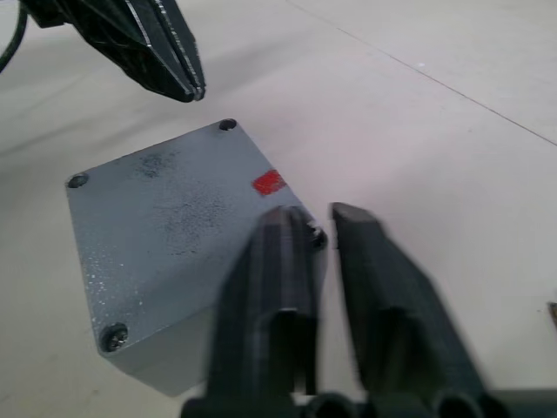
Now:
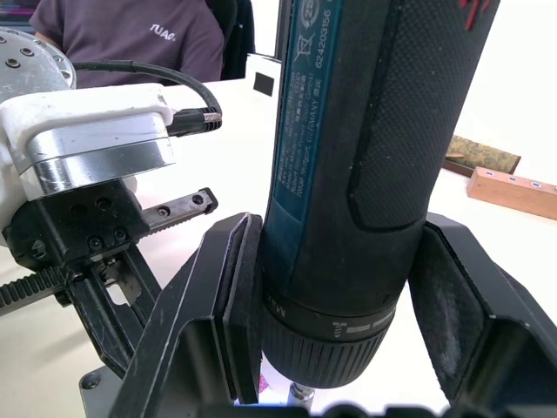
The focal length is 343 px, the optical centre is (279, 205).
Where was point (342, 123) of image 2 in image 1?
moved
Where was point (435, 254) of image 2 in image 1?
on the gripper
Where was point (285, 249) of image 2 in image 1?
moved
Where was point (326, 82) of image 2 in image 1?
moved
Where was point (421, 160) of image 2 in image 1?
moved
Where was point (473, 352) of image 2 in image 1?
on the gripper
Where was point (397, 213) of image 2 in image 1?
moved
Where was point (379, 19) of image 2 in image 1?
moved
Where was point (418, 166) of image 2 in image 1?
moved
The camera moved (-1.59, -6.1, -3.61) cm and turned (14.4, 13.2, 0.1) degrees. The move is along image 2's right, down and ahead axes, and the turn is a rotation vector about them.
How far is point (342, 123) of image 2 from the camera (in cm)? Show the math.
Same point in image 1: it moved, so can't triangulate
Depth by eye ≈ 6.0 cm
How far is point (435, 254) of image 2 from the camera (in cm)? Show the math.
Same point in image 1: it moves with the camera, so can't triangulate
Depth by eye ≈ 7.3 cm
